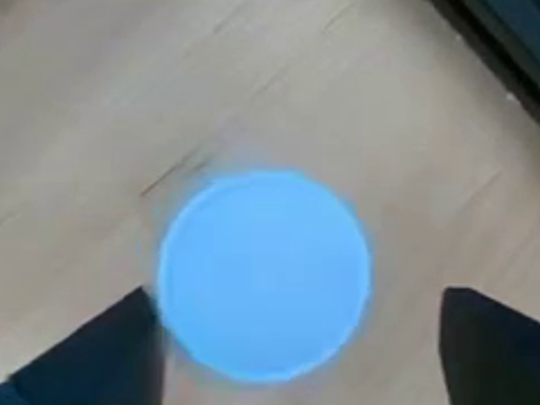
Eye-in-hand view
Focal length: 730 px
Q1. Point (397, 363) — depth? Round it.
A1. The estimated depth of point (397, 363) from the camera is 15 cm.

Q2. What's the z-distance of point (446, 199) from the camera? Round it.
A2. Point (446, 199) appears at a camera distance of 15 cm.

Q3. Find the distance between point (84, 3) and the camera. Round it.
A3. The depth of point (84, 3) is 14 cm.

